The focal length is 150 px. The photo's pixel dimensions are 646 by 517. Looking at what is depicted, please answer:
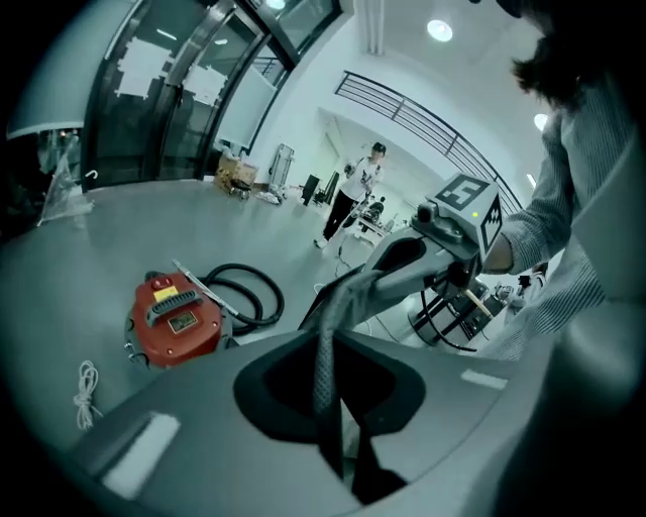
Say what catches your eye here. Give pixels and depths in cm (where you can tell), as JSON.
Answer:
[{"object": "cloth", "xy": [328, 333]}, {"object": "person", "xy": [349, 197], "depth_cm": 185.3}]

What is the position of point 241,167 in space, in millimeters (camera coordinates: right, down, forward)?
(-1336, -1474, 2130)

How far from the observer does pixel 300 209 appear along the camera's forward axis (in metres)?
3.483

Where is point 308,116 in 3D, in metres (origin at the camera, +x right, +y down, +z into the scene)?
(-0.360, -3.463, 2.979)

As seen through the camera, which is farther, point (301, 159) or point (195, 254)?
point (301, 159)

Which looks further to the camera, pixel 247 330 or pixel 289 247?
pixel 289 247

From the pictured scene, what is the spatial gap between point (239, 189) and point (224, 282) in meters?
1.837

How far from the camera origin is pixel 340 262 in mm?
2139

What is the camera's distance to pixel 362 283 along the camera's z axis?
0.151 metres

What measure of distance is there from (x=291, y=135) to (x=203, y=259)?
3530 mm

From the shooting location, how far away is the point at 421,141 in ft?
9.420

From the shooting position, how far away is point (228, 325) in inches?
15.74

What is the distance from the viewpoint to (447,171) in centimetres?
291.7

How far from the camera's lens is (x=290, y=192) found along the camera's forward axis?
4.287 meters

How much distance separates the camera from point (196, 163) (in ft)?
5.707

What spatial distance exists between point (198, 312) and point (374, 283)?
0.397 m

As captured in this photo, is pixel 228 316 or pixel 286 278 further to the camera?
pixel 286 278

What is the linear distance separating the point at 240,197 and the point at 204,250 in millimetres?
1586
